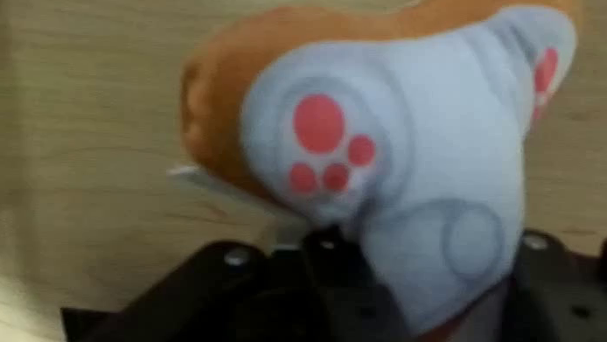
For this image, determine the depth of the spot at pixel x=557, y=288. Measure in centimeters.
10.9 cm.
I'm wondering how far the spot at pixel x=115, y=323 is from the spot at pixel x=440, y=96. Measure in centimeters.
6.9 cm.
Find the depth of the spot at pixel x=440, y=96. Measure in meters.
0.118 m.
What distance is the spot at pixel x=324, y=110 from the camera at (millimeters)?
114 mm.
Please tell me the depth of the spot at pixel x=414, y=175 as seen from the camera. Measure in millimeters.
116 mm.
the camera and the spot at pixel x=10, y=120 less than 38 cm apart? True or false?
True.
